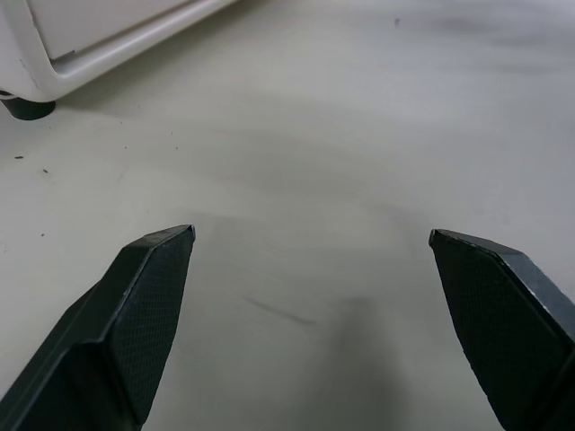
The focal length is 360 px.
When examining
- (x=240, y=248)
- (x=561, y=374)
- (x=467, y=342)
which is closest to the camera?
(x=561, y=374)

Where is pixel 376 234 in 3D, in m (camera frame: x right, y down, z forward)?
(0.031, 0.006, 0.122)

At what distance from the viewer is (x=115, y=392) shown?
0.061 m

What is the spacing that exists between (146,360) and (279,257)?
0.055 metres

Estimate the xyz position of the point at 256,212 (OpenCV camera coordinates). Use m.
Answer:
(-0.011, -0.002, 0.126)

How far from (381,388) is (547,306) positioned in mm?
47

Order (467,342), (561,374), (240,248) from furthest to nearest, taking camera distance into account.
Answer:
(240,248) → (467,342) → (561,374)

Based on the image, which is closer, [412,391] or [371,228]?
[412,391]

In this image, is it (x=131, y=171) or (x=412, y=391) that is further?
(x=131, y=171)

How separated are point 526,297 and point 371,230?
0.203 ft

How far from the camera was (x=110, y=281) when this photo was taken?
0.066m

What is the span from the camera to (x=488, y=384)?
0.236 ft

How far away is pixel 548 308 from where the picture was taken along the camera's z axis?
6.1cm

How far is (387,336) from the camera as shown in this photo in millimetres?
100

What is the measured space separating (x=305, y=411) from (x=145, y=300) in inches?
1.92

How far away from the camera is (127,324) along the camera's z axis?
0.204 feet

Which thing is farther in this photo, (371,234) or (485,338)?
(371,234)

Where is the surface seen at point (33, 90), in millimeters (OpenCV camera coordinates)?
(-94, -47, 130)

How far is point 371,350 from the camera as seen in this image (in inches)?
3.84

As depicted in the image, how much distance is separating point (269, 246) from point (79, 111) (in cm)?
11.7

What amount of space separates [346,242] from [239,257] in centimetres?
3.6

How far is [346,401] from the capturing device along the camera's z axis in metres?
0.089

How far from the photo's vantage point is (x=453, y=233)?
9.6 centimetres
